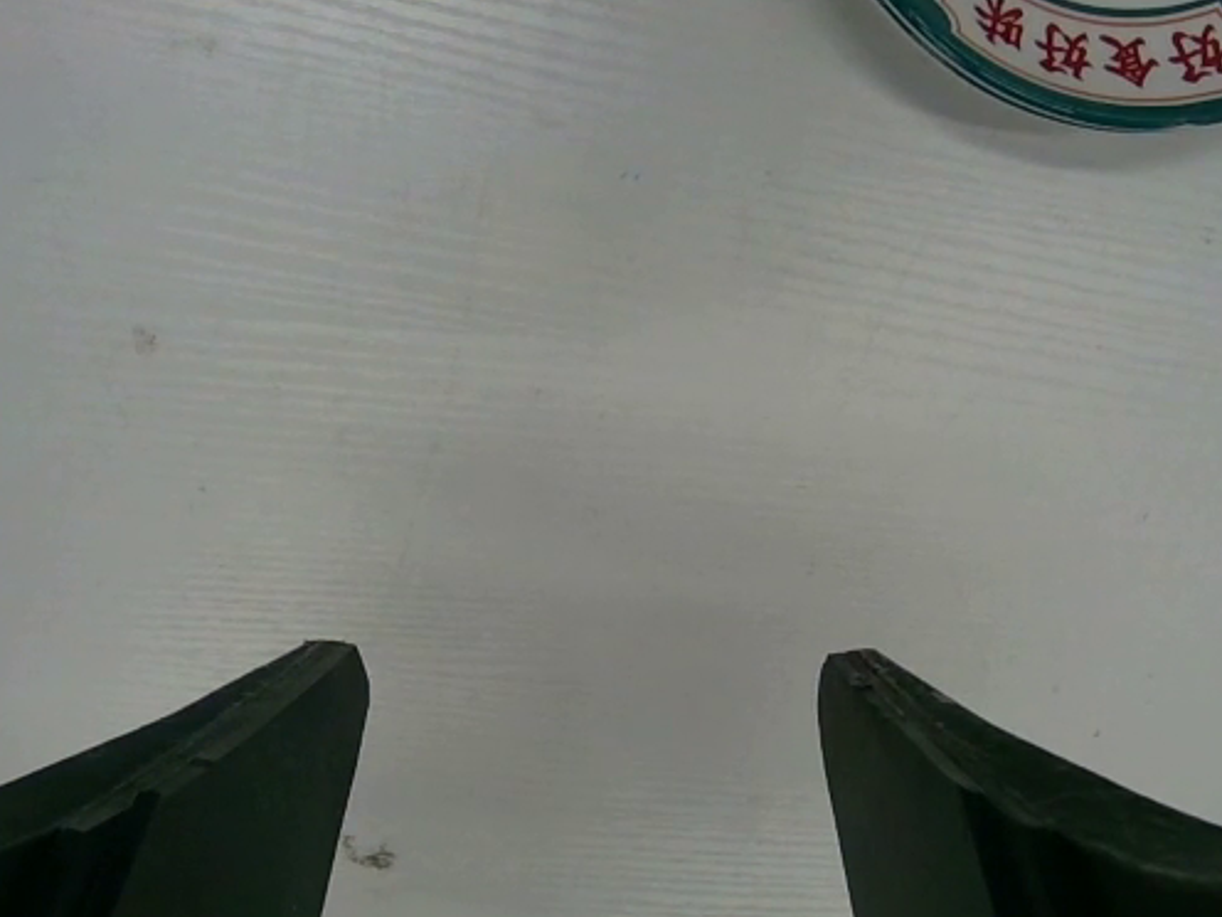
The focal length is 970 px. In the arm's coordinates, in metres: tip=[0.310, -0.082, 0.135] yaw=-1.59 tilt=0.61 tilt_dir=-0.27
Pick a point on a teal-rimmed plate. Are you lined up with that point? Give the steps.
Teal-rimmed plate: at (1102, 52)
Spot straight below the gripper: (530, 493)
Error right in the picture ≈ 0.136 m
Error up in the picture ≈ 0.108 m
Picture right, in the arm's axes = (cos(yaw), sin(yaw)) = (cos(-1.59), sin(-1.59)) = (-0.019, -1.000)
Picture up, in the arm's axes = (-sin(yaw), cos(yaw)) = (1.000, -0.019)
Move = error right * picture right + error up * picture up = 0.136 * (-0.019, -1.000) + 0.108 * (1.000, -0.019) = (0.105, -0.138) m
New position = tip + move = (0.310, -0.082) + (0.105, -0.138) = (0.415, -0.220) m
Length of the move = sqrt(0.105^2 + (-0.138)^2) = 0.173 m
Lined up (within 0.02 m)? 0.173 >= 0.02, so no
